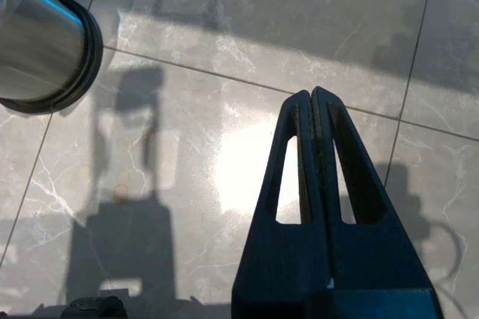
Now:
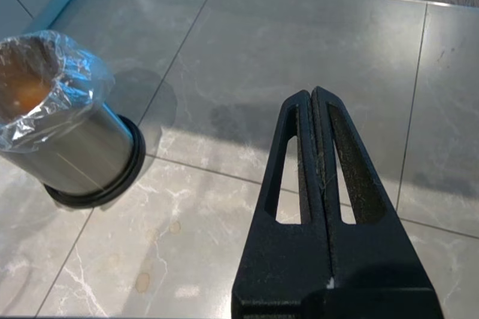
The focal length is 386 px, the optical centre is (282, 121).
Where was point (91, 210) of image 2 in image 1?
[49, 117]
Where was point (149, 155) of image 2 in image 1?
[108, 48]
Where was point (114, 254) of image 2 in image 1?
[85, 165]
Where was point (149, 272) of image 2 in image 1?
[126, 183]
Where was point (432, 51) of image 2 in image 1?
out of view
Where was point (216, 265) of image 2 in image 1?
[199, 174]
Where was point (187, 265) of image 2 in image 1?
[168, 175]
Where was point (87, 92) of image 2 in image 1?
out of view
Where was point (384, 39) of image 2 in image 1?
out of view
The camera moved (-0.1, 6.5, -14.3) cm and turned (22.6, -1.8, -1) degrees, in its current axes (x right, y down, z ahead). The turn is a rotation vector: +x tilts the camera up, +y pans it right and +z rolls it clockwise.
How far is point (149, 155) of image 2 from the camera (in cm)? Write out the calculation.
Match in image 1: (108, 48)
Lens distortion: small
Without the rotation = (108, 48) rotated by (-22.6, 1.8, 1) degrees = (122, 199)
Shift in y = 199 - 155 = 44 px
Pixels from centre = 199 - 121 = 78 px
Depth = (focal length * move down - pixels from centre * move ahead) / shift = (386 * 6.5 - 78 * (-14.3)) / 44 = (2509 - (-1115.4)) / 44 = 3624.4 / 44 = 82.4 cm
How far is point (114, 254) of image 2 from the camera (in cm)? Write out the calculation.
Match in image 1: (85, 165)
Lens distortion: small
Without the rotation = (85, 165) rotated by (-22.6, 1.8, 1) degrees = (73, 329)
Shift in y = 329 - 254 = 75 px
Pixels from centre = 329 - 121 = 208 px
Depth = (focal length * move down - pixels from centre * move ahead) / shift = (386 * 6.5 - 208 * (-14.3)) / 75 = (2509 - (-2974.4)) / 75 = 5483.4 / 75 = 73.1 cm
